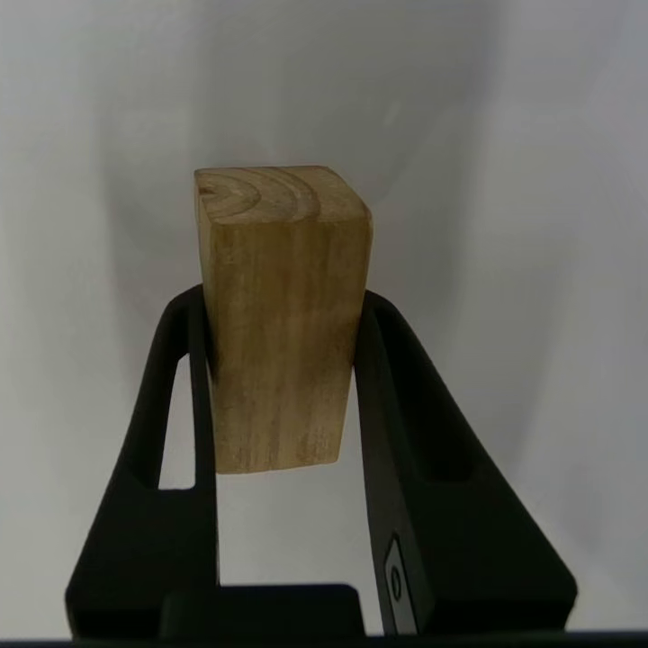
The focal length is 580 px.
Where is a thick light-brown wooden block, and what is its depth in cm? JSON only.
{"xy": [283, 316], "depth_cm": 10.4}
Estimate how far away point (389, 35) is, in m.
0.120
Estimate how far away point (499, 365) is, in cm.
15.8
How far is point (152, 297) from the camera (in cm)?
14.6
